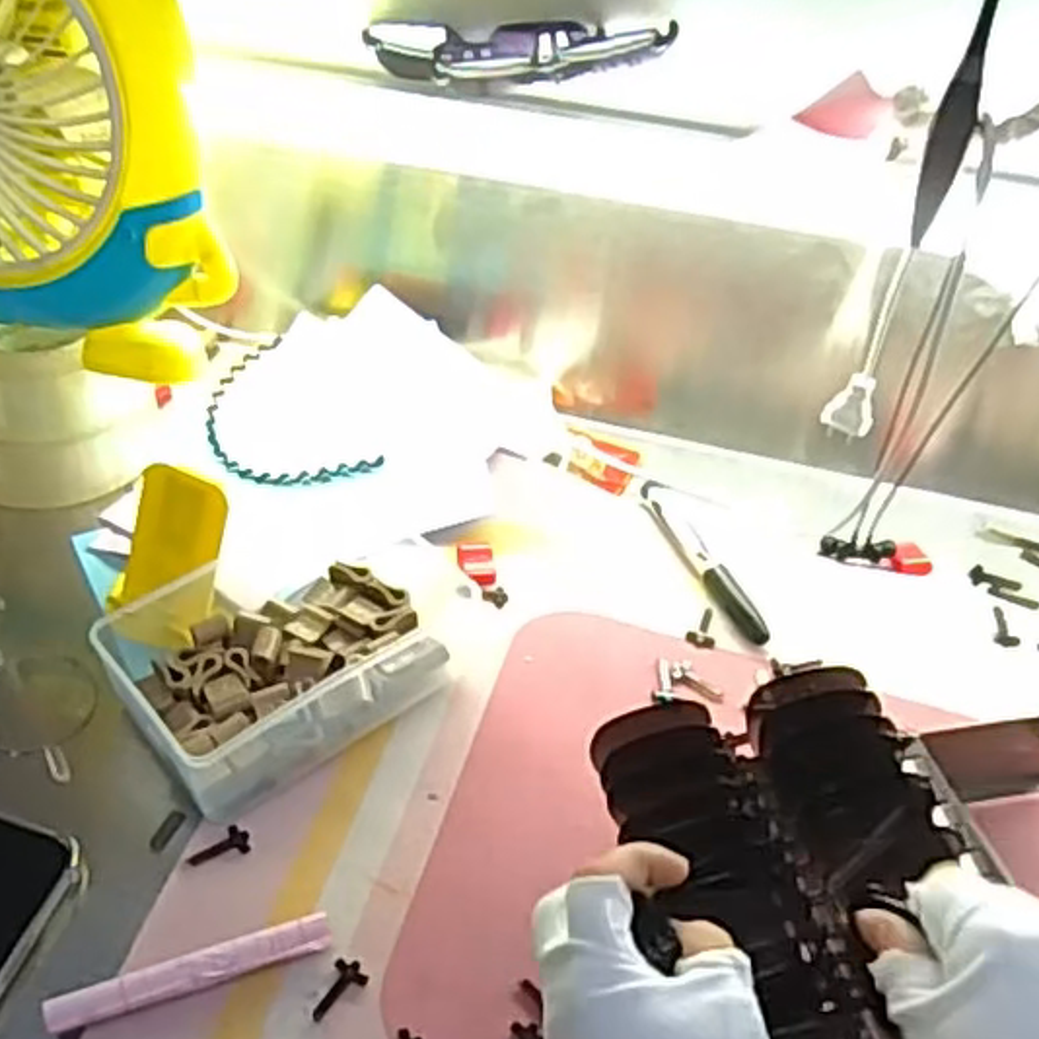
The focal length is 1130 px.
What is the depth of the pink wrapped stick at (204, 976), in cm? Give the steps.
Edges: (44, 1021), (329, 927)
True size: about 13.0 cm
Size in pixels = sqrt((329 - 44)^2 + (1021 - 927)^2) = 300 px
Depth = focal length * true size / size in pixels = 1130 * 13.0 / 300 = 49.0 cm
